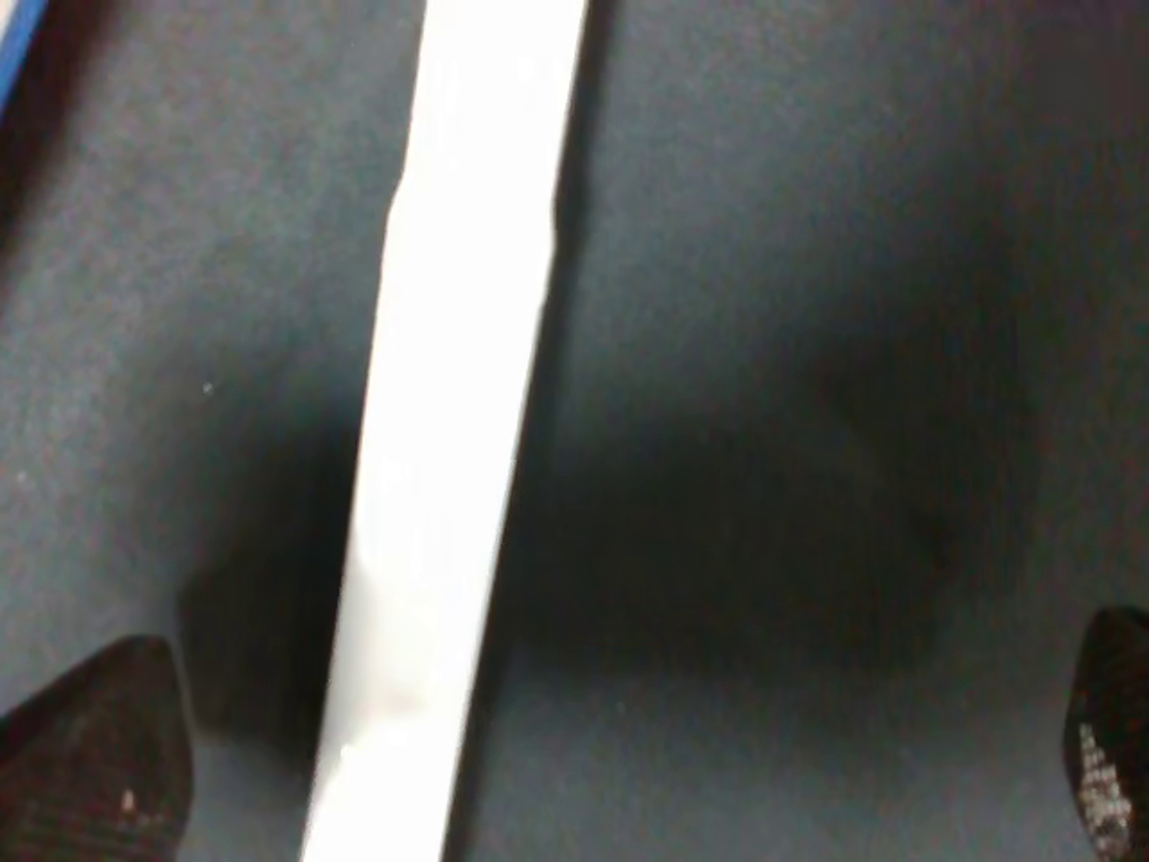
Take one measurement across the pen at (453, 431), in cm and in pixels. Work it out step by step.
True size ≈ 1.6 cm
Opposite edges: (363, 419), (519, 441)
Size in pixels = sqrt((519 - 363)^2 + (441 - 419)^2) = 158 px
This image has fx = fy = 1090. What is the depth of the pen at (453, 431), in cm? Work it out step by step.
Depth = focal length * true size / size in pixels = 1090 * 1.6 / 158 = 11.0 cm
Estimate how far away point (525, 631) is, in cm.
12.8
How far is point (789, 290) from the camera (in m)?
0.118
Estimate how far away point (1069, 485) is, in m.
0.128
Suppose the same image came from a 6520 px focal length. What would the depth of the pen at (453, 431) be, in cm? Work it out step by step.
Depth = focal length * true size / size in pixels = 6520 * 1.6 / 158 = 66.0 cm
